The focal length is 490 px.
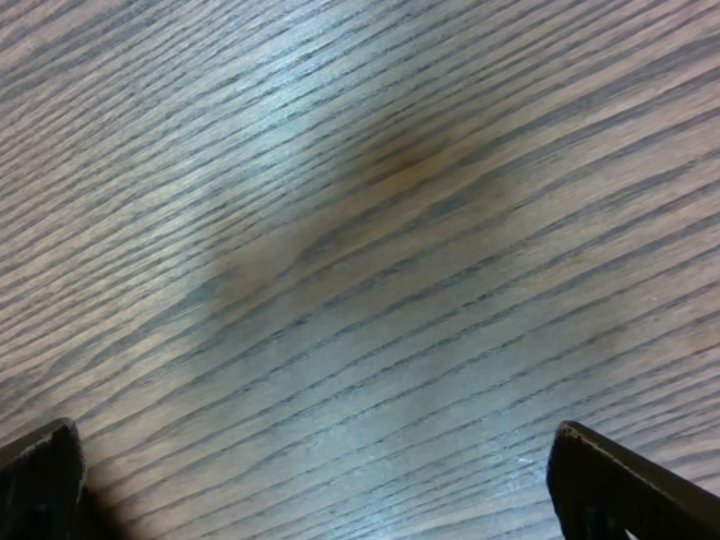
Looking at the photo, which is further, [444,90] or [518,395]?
[518,395]

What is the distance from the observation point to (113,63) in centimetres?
14.2

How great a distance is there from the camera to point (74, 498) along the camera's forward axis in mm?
89

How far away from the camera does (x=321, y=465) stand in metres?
0.18

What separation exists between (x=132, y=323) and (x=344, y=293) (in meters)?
0.08

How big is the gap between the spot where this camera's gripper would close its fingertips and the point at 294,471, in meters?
0.10

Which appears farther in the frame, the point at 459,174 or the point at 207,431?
the point at 207,431

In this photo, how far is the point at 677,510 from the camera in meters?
0.07

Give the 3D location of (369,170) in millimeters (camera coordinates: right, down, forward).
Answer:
(3, -31, 152)

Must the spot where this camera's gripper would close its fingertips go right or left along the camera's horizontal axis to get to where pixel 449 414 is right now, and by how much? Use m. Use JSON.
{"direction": "right", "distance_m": 0.040}

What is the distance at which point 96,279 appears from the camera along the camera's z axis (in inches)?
6.33

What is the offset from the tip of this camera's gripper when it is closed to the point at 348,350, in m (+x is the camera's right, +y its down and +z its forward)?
(0.005, -0.007, 0.074)

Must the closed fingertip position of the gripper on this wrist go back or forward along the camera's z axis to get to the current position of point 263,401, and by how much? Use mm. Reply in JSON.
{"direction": "forward", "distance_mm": 79}

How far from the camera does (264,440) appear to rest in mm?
178

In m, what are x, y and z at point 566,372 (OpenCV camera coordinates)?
(0.069, 0.035, 0.170)

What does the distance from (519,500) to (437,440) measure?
0.129 ft

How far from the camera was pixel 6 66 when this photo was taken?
0.14 metres

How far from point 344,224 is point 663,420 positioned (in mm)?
128

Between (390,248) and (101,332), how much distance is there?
0.350ft

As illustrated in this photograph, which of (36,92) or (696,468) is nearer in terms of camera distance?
(36,92)

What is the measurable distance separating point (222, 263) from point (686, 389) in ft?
0.53

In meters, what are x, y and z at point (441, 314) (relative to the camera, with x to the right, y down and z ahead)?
(0.027, 0.015, 0.165)

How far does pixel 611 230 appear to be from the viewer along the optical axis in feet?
0.52

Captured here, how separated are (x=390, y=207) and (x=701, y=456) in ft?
0.46

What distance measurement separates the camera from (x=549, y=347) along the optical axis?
16.8 cm
